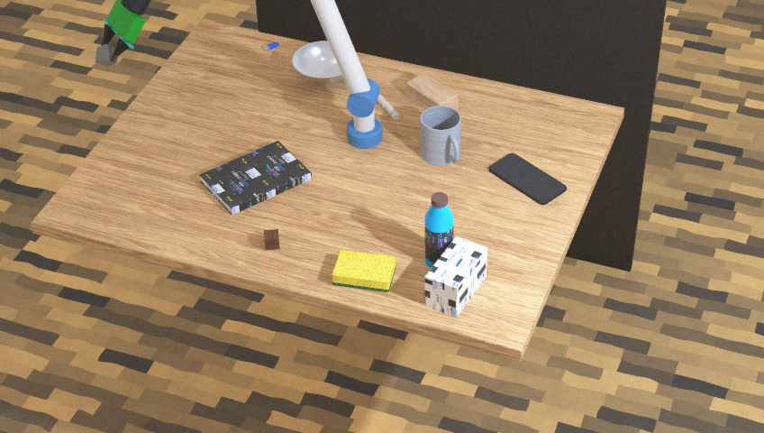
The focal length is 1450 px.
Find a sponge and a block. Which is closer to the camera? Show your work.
Sponge: pixel (364, 271), depth ≈ 266.9 cm
Block: pixel (430, 93), depth ≈ 305.3 cm
Compare the depths: 266.9 < 305.3
Closer to the camera: sponge
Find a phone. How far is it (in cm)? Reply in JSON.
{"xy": [527, 179], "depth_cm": 288.7}
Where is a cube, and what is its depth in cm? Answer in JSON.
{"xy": [105, 55], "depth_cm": 298.2}
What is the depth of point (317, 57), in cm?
320.2
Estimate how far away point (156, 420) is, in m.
3.424
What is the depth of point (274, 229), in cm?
276.1
